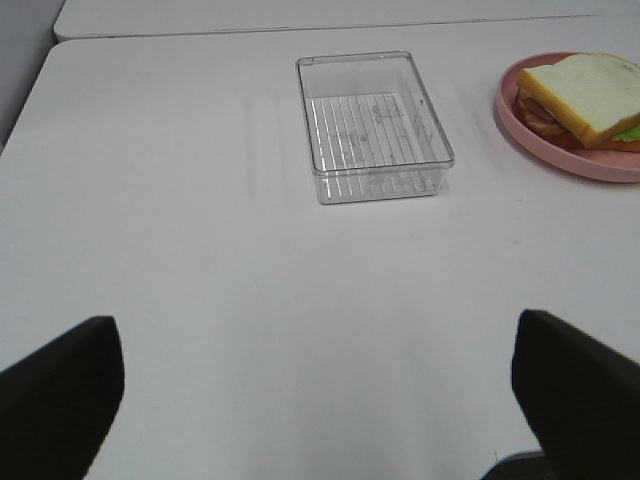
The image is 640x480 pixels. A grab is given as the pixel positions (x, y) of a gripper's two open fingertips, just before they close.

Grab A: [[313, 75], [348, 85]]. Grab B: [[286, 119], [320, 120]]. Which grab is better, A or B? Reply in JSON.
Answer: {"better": "B", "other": "slips"}

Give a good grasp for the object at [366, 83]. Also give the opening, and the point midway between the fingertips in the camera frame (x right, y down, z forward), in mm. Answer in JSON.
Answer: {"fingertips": [[396, 113], [430, 89]], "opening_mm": 63, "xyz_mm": [108, -132, 559]}

